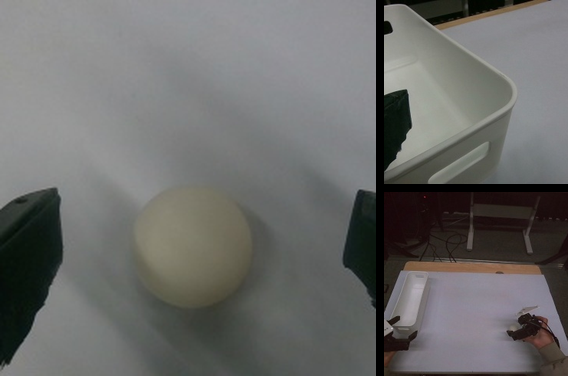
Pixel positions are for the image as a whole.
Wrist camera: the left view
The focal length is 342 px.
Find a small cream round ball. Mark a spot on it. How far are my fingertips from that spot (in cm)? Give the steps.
Where the fingertips would meet: at (195, 207), depth ≈ 11.2 cm
Small cream round ball: at (193, 245), depth ≈ 10.3 cm
Ahead = object depth - fingertip depth = 10.3 - 11.2 = -0.9 cm
Right of the fingertips ≈ -0.1 cm
Down from the fingertips ≈ 1.1 cm
Straight-line distance = √(ahead² + right² + down²) = √((-0.9)² + (-0.1)² + 1.1²) = 1.4 cm
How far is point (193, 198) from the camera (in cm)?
10.7
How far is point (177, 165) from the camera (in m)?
0.143
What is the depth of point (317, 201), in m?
0.138
